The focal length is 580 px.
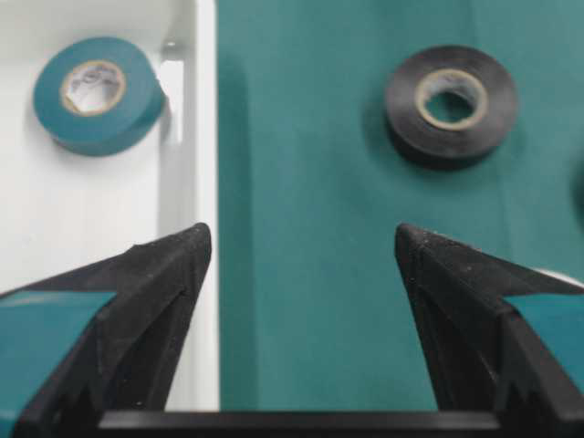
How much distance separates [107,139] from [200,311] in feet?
0.39

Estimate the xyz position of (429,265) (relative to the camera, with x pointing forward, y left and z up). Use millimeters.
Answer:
(131, -33, -12)

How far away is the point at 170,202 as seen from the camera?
0.33 m

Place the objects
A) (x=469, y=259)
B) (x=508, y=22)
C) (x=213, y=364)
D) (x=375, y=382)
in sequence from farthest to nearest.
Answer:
(x=508, y=22) > (x=375, y=382) > (x=213, y=364) > (x=469, y=259)

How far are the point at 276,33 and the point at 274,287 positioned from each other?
16.1 cm

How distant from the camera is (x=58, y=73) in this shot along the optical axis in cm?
33.9

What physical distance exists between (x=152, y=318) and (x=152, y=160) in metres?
0.23

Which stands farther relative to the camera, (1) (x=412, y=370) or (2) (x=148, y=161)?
(2) (x=148, y=161)

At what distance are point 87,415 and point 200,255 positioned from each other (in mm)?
67

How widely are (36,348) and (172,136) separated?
10.25 inches

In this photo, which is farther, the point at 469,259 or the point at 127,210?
the point at 127,210

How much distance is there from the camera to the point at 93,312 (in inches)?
3.83

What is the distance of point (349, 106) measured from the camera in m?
0.34

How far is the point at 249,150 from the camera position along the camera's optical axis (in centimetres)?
33.5

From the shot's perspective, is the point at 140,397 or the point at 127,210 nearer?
the point at 140,397

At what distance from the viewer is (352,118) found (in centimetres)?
33.6

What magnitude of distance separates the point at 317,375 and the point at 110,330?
20.2 centimetres

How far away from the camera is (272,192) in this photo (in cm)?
32.4

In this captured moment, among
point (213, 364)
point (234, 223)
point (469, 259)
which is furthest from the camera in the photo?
point (234, 223)

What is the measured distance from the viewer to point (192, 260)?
0.15 metres

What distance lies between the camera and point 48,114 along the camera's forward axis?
32.8cm

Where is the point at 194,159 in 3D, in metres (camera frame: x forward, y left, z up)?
(0.299, 0.046, 0.029)

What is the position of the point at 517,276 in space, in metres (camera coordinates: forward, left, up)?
(0.113, -0.046, -0.012)
